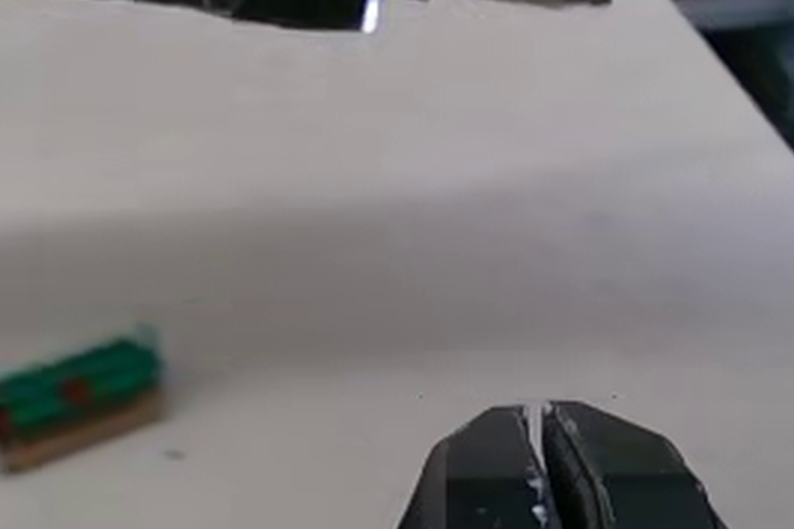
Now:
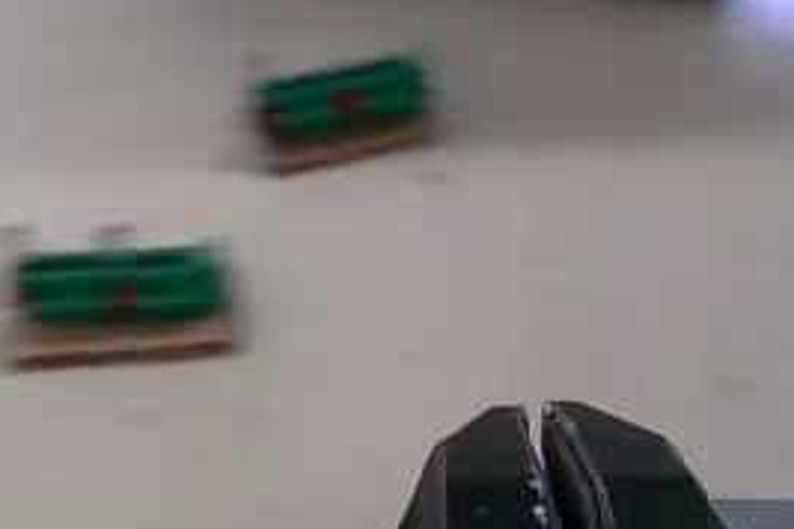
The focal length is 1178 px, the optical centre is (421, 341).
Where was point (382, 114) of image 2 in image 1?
[112, 397]
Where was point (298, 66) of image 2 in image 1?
[22, 363]
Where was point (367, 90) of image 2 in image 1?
[95, 377]
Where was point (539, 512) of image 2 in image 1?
on the gripper
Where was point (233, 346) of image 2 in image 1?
out of view
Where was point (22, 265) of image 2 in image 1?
out of view
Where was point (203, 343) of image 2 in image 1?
out of view
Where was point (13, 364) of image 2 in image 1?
out of view
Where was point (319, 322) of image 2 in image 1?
out of view
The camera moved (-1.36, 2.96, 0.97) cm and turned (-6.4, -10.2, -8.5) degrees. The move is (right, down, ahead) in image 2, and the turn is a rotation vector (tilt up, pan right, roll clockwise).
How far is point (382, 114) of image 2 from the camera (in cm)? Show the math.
Match in image 1: (112, 397)
Lens distortion: small
Corrected for the turn = (112, 397) rotated by (6.4, 10.2, 8.5) degrees = (332, 236)
Parallax in y = 236 - 114 = 122 px
Pixels from centre = 236 - 341 = -105 px
Depth = (focal length * move down - pixels from centre * move ahead) / parallax = (1178 * 2.96 - (-105) * 0.97) / 122 = (3486.88 - (-101.85)) / 122 = 3588.73 / 122 = 29.4 cm
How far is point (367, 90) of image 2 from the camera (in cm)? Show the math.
Match in image 1: (95, 377)
Lens distortion: small
Corrected for the turn = (95, 377) rotated by (6.4, 10.2, 8.5) degrees = (319, 214)
Parallax in y = 214 - 90 = 124 px
Pixels from centre = 214 - 341 = -127 px
Depth = (focal length * move down - pixels from centre * move ahead) / parallax = (1178 * 2.96 - (-127) * 0.97) / 124 = (3486.88 - (-123.19)) / 124 = 3610.07 / 124 = 29.1 cm
